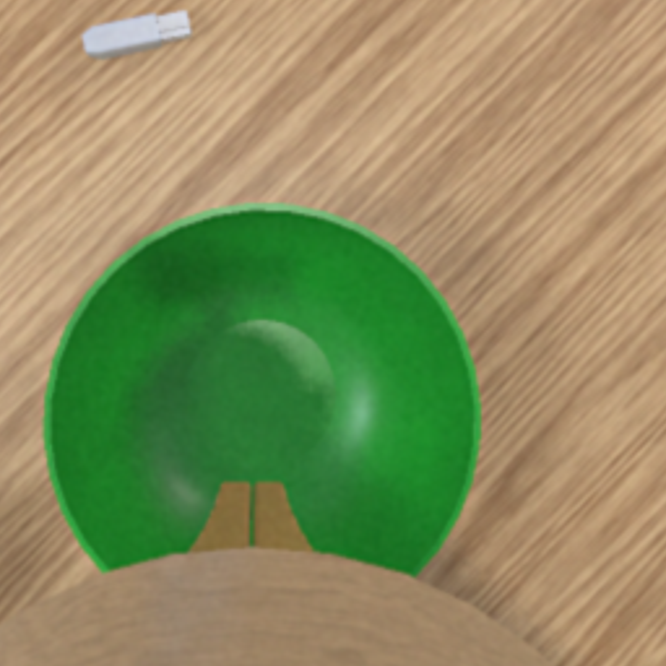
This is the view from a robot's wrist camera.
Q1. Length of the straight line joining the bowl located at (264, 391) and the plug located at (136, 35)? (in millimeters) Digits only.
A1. 190

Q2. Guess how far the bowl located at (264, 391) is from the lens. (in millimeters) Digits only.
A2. 373

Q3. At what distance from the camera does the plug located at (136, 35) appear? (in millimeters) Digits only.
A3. 337

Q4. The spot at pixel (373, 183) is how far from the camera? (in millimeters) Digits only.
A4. 374

